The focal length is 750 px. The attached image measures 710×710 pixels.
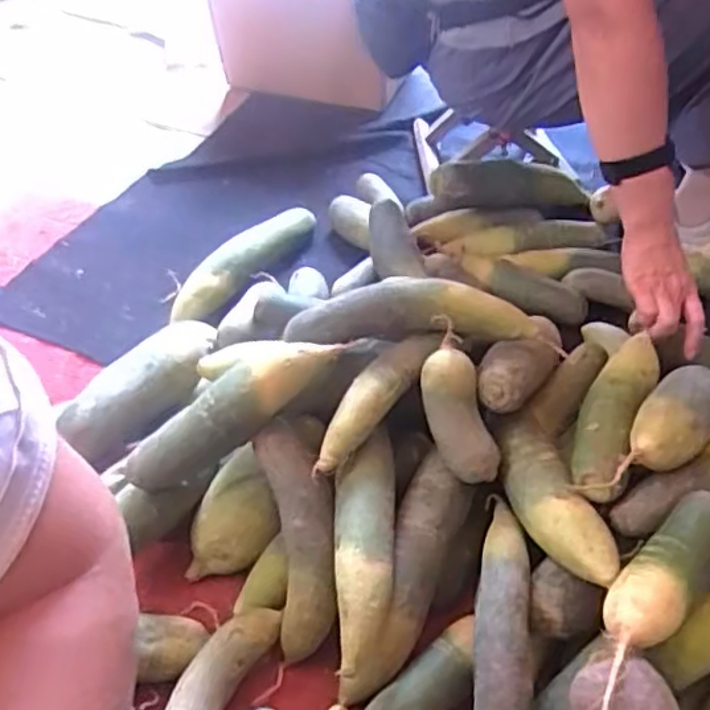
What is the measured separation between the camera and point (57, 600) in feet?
0.934

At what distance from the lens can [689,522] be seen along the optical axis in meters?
0.594

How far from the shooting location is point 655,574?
1.871 ft

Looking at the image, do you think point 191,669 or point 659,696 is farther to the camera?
point 191,669

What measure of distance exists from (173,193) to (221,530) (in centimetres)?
67.4

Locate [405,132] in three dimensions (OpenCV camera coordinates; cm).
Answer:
(8.9, -39.0, 129.7)

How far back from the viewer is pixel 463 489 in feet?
2.294

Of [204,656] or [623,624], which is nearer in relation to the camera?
[623,624]

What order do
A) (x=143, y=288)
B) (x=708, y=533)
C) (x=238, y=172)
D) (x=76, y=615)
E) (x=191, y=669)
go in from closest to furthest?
(x=76, y=615) < (x=708, y=533) < (x=191, y=669) < (x=143, y=288) < (x=238, y=172)

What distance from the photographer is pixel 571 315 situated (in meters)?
0.965

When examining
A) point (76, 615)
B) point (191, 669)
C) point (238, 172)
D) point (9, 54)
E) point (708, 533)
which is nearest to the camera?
point (76, 615)

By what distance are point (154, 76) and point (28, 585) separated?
1413 mm

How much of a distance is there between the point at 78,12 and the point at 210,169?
692mm

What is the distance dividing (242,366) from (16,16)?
4.455 feet

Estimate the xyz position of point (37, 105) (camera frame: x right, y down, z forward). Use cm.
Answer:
(-64.4, -51.2, 156.4)

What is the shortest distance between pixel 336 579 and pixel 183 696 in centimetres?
16.4

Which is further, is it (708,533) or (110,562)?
(708,533)

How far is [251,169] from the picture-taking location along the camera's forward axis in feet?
4.211

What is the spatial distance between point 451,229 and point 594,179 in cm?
33.3

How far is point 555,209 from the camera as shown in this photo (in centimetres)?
108.0

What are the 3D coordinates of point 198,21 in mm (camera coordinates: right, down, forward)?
(-330, -712, 1599)

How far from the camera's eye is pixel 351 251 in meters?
1.078

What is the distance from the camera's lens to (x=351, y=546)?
0.654 meters
